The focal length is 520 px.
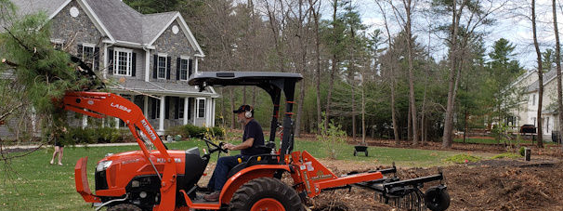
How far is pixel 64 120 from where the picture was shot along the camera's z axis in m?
6.38

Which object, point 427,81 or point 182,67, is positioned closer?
point 182,67

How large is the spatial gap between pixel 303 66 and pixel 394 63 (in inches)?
249

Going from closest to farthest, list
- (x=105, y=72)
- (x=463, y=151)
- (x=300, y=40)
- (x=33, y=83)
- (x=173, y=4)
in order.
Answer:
(x=33, y=83) < (x=105, y=72) < (x=463, y=151) < (x=300, y=40) < (x=173, y=4)

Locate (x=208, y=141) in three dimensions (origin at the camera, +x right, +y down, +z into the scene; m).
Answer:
(-0.92, 0.46, 6.51)

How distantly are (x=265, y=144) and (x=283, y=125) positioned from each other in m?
0.54

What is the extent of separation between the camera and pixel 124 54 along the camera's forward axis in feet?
94.7

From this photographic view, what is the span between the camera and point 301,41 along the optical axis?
35343 millimetres

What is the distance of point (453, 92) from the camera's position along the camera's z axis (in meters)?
31.0

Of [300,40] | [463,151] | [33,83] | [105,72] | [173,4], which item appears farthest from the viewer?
[173,4]

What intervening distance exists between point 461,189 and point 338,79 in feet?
95.2

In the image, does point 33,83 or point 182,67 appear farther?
point 182,67

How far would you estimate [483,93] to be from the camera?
3810 cm

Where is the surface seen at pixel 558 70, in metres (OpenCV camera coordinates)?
(14.69, -1.87, 27.58)

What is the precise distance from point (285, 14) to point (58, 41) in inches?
1157

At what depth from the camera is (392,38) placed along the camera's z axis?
120 feet

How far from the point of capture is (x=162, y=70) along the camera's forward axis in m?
30.8

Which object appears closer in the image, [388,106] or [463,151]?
[463,151]

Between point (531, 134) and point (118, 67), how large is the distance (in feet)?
101

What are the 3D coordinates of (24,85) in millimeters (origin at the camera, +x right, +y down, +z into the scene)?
(-3008, -228, 6025)

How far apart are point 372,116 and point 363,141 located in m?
8.49

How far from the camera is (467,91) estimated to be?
39062 mm

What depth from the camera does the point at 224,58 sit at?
40.9m
